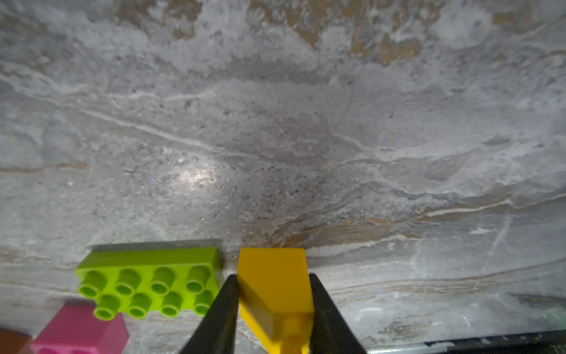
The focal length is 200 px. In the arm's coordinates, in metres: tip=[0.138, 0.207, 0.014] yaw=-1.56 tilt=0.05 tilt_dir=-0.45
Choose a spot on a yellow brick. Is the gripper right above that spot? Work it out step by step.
Yellow brick: at (272, 267)
Where the gripper would land: (275, 286)
Offset right in the picture ~ -0.001 m
Offset up in the picture ~ 0.013 m
Picture right, in the arm's axes = (cos(yaw), sin(yaw)) = (cos(-1.56), sin(-1.56)) = (0.011, -1.000)
Picture up, in the arm's axes = (-sin(yaw), cos(yaw)) = (1.000, 0.011)
Move = offset right * picture right + offset up * picture up = -0.001 * (0.011, -1.000) + 0.013 * (1.000, 0.011) = (0.013, 0.001) m
Target = tip + move = (0.138, 0.207) + (0.013, 0.001) = (0.151, 0.208) m
Length of the move = sqrt(0.013**2 + 0.001**2) = 0.013 m
Lined up (within 0.02 m)? 0.013 < 0.02, so yes
